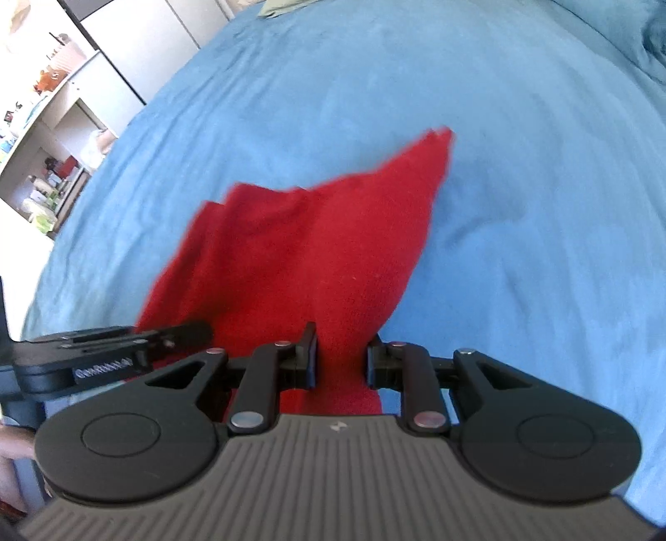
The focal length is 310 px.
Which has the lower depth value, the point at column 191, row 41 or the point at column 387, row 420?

the point at column 387, row 420

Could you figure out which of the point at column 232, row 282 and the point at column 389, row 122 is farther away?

the point at column 389, row 122

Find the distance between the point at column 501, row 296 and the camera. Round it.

18cm

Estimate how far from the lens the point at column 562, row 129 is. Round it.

22cm

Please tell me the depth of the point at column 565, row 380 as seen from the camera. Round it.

13cm

